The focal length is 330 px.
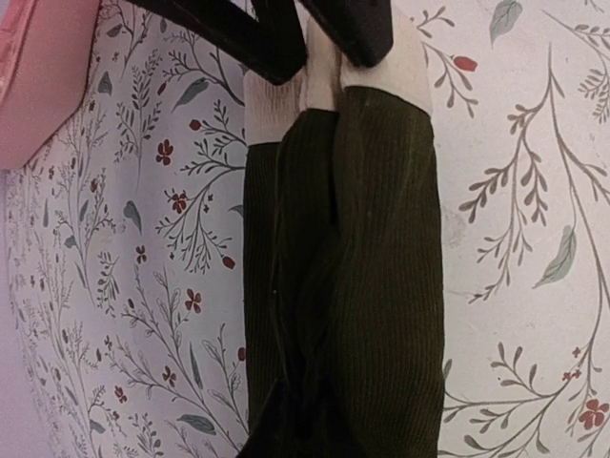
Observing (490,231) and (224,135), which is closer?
(490,231)

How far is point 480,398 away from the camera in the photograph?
4.37 inches

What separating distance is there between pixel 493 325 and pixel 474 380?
2.5 cm

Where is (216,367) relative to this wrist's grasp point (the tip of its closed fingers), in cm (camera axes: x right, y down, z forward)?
(-4.9, 3.0, 7.5)

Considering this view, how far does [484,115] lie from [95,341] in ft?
1.02

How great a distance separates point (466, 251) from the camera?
118 mm

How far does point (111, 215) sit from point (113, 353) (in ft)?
0.36

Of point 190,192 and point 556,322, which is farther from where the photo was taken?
point 190,192

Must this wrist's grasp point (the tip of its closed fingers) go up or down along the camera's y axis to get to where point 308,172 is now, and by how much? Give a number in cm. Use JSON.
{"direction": "up", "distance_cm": 6.6}

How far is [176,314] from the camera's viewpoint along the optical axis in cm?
18.3

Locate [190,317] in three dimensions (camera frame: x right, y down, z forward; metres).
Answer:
(-0.066, 0.054, 0.178)

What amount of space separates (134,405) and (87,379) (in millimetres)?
82

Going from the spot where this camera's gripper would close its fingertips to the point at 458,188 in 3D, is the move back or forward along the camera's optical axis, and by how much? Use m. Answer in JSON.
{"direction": "forward", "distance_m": 0.026}

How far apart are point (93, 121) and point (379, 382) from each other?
287 mm

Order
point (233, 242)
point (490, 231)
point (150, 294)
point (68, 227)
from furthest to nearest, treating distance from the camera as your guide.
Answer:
point (68, 227)
point (150, 294)
point (233, 242)
point (490, 231)

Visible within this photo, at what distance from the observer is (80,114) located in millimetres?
248

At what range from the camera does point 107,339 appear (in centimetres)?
21.9

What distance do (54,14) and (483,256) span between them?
1.258 feet

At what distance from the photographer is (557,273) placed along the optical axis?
0.10m

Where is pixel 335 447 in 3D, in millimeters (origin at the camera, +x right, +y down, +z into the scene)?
(7, 47, 57)

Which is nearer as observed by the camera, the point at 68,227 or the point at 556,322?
the point at 556,322

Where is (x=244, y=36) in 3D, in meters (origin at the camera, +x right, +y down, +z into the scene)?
(-0.016, -0.051, 0.078)

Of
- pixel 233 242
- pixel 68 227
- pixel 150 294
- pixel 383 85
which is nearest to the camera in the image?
pixel 383 85

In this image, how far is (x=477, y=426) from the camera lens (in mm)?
110

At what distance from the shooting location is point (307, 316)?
85 mm

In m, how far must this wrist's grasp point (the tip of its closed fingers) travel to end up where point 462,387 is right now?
0.07

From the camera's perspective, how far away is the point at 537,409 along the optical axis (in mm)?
99
